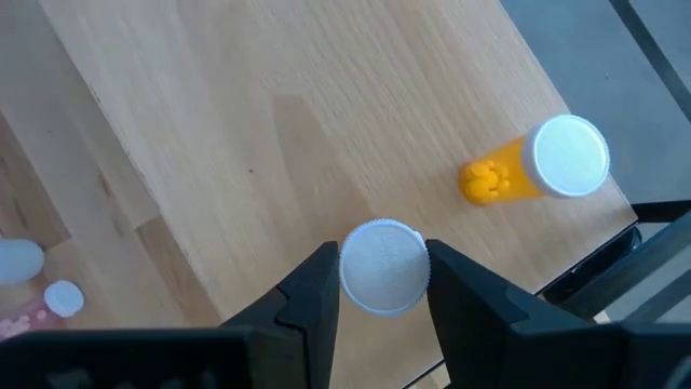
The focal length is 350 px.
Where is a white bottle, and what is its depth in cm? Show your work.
Location: (19, 252)
Opposite edges: (22, 239), (22, 281)
Size in the image = 281 - 239 = 42 px
Physical size ≈ 3.2 cm
Distance from the camera = focal length * physical size / size in the image = 350 * 3.2 / 42 = 26.7 cm
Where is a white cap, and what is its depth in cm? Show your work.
Location: (384, 257)
Opposite edges: (384, 219), (384, 314)
Size in the image = 314 - 219 = 95 px
Physical size ≈ 2.6 cm
Distance from the camera = focal length * physical size / size in the image = 350 * 2.6 / 95 = 9.6 cm
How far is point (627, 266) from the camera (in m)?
0.14
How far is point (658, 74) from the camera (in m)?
1.36
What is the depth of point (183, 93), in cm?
15.9
